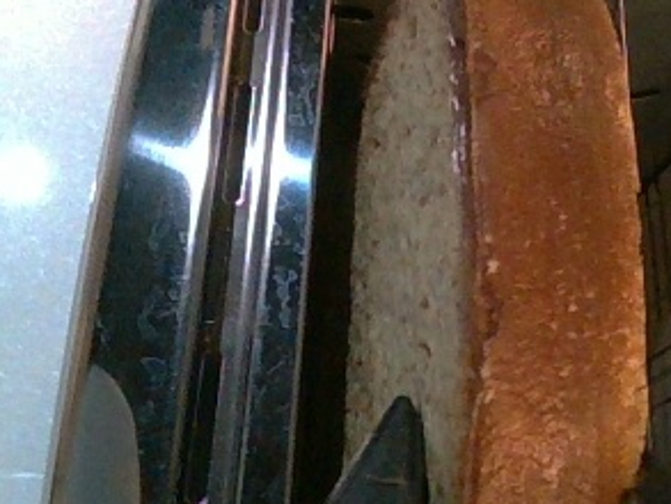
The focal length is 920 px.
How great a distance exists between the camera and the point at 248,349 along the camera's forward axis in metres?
0.14

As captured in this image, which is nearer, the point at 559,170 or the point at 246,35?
the point at 559,170

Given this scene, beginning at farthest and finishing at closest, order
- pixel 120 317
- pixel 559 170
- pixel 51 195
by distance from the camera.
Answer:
pixel 51 195
pixel 120 317
pixel 559 170

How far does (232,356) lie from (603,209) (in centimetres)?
6.7

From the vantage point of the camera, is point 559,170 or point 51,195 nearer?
point 559,170

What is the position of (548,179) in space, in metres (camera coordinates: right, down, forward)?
(0.020, -0.007, 0.083)

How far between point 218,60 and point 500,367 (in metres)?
0.09

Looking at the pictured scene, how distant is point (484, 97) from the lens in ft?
0.28

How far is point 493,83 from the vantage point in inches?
3.40

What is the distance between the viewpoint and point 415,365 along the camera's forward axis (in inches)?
3.77

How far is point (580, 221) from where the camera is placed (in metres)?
0.08

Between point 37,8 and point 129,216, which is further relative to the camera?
point 37,8

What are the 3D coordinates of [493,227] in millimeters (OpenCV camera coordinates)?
(14, -2, 81)

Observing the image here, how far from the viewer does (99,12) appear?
37.1 centimetres

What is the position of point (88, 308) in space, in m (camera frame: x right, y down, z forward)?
(-0.036, 0.008, 0.138)

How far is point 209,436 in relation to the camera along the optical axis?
0.427 ft

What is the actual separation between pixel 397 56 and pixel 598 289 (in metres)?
0.05

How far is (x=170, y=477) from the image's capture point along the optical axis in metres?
0.13

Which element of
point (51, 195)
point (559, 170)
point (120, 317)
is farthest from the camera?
point (51, 195)

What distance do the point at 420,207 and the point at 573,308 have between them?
25 mm

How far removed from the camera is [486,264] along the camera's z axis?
8.0 centimetres

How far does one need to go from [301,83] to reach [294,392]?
5.2 centimetres

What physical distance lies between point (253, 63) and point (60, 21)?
9.48 inches
